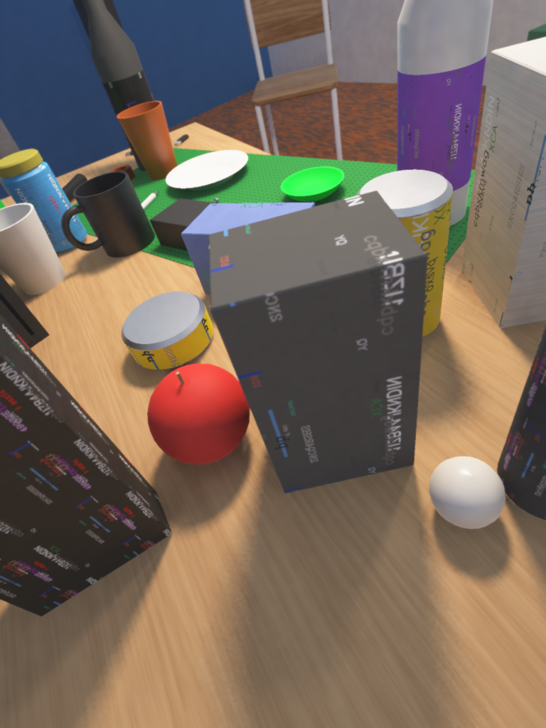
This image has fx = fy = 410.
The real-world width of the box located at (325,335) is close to 89 mm.
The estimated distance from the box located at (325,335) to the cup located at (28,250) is 480 mm.
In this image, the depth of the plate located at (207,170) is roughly 731 mm.
